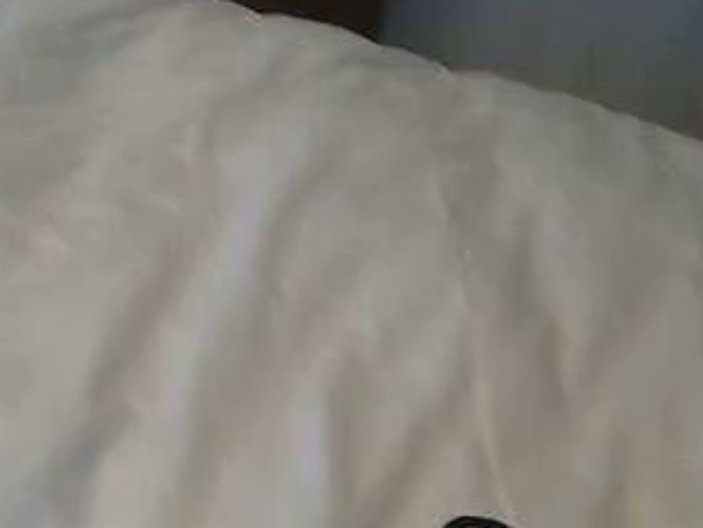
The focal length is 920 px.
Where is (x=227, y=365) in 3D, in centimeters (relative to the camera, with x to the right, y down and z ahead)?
(-7.3, 6.1, 55.0)

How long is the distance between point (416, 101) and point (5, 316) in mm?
662

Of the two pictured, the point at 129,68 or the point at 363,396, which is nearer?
the point at 363,396

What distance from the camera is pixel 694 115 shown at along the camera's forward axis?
11.047 feet

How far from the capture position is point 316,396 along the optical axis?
0.54 metres

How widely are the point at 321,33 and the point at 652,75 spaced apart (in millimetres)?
2387

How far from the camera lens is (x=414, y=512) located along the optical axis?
0.47 metres

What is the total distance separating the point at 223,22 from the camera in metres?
1.18

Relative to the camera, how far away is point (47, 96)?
2.809 ft

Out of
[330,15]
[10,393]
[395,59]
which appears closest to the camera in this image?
[10,393]

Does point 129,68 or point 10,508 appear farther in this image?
point 129,68

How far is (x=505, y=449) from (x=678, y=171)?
751 mm

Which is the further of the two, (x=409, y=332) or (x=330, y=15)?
(x=330, y=15)

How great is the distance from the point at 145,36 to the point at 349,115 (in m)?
0.27

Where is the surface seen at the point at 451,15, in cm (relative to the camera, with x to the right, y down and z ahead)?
(34.5, -84.0, 320.9)

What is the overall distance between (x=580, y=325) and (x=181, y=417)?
0.35 meters

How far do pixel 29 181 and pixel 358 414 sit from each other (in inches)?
12.96

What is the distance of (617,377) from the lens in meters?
0.66

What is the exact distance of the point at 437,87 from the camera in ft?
3.92

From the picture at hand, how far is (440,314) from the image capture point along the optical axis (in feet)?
2.16

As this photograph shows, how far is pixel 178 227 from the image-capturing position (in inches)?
27.35

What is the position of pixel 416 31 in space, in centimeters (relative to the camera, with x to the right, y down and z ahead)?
(22.7, -78.9, 323.0)

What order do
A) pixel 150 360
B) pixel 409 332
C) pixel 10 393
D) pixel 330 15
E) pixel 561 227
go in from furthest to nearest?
pixel 330 15, pixel 561 227, pixel 409 332, pixel 150 360, pixel 10 393
